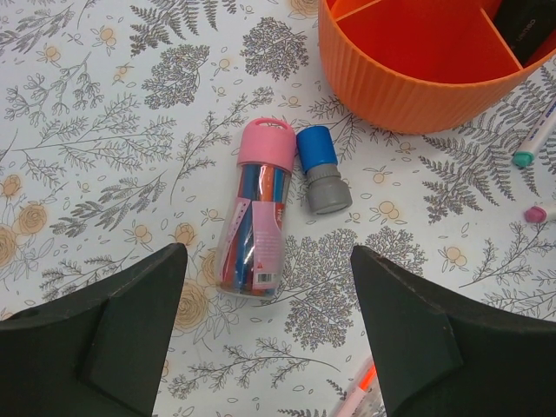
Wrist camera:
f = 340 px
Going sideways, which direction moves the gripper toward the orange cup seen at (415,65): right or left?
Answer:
Right.
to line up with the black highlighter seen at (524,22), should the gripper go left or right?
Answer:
Right.
